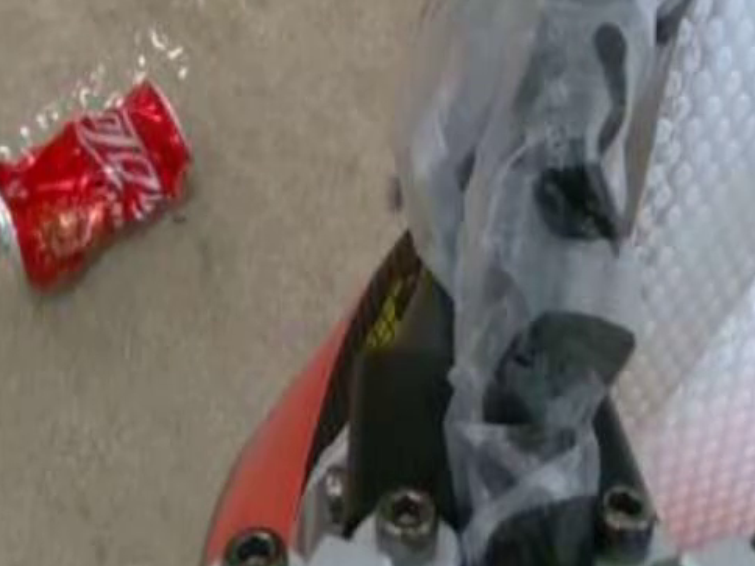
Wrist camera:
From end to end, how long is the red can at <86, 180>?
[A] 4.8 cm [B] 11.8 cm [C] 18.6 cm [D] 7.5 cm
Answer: [B] 11.8 cm
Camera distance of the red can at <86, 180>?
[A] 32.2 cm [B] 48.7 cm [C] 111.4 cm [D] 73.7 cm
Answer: [B] 48.7 cm
